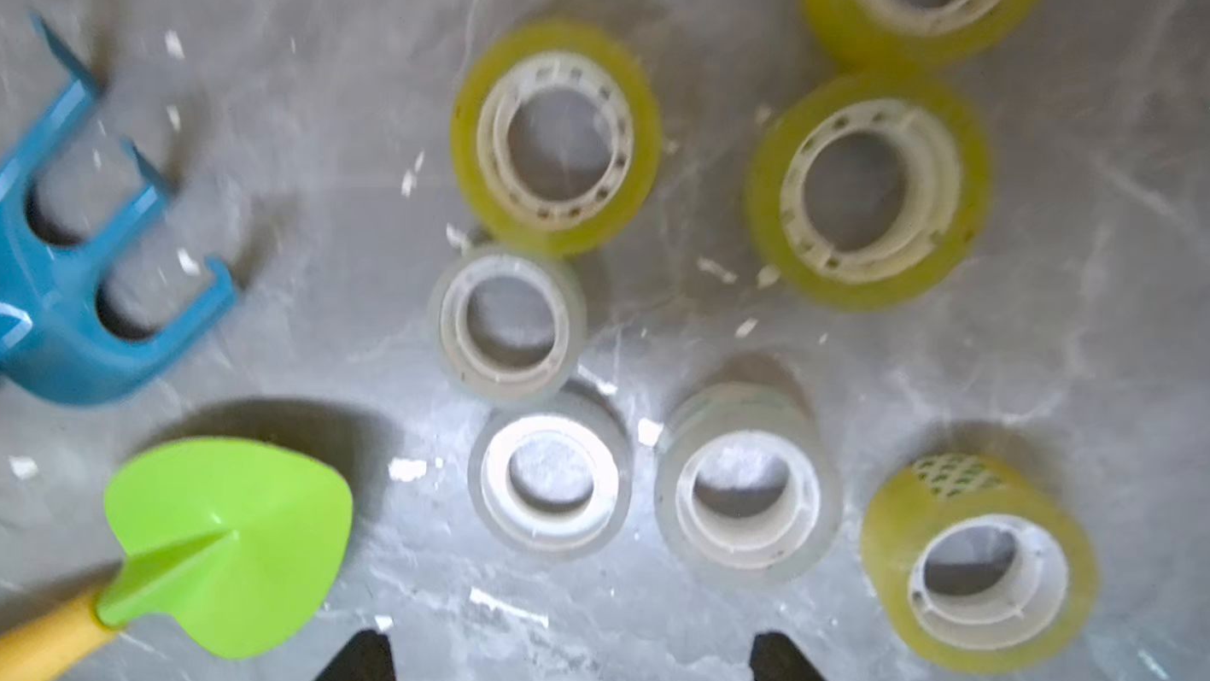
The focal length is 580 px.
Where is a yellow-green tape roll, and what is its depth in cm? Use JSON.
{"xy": [1000, 628], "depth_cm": 14.6}
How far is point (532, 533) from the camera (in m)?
0.172
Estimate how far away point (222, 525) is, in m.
0.191
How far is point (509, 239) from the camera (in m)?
0.143
